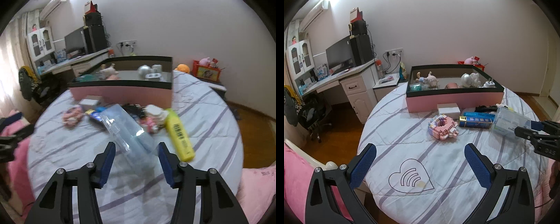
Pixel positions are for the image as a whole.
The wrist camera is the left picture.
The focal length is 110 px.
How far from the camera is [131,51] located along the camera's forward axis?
120.2cm

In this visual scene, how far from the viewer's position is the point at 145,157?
0.373 ft

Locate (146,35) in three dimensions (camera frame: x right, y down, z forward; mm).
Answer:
(133, -999, 1001)

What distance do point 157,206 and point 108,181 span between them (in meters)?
0.070

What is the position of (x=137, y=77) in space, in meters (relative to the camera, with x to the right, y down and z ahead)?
(0.004, -0.131, 0.326)

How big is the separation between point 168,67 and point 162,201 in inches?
15.02

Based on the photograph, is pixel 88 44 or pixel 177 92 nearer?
pixel 177 92

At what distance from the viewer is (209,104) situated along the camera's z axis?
202 mm

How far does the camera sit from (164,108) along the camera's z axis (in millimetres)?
208

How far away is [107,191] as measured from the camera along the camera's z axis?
10.7cm

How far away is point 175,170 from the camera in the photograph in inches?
2.81

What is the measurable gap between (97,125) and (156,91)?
12.9 centimetres

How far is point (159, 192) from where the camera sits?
0.102 meters

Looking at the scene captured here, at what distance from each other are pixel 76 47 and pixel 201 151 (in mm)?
1814

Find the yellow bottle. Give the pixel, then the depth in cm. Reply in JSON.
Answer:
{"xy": [179, 136], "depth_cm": 14.4}

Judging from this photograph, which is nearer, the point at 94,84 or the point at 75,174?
the point at 75,174

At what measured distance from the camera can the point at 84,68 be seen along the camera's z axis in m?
0.988

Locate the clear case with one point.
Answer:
[128, 131]

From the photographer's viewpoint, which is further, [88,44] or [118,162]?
[88,44]

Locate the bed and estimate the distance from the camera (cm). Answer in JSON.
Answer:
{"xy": [198, 106], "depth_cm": 20.0}
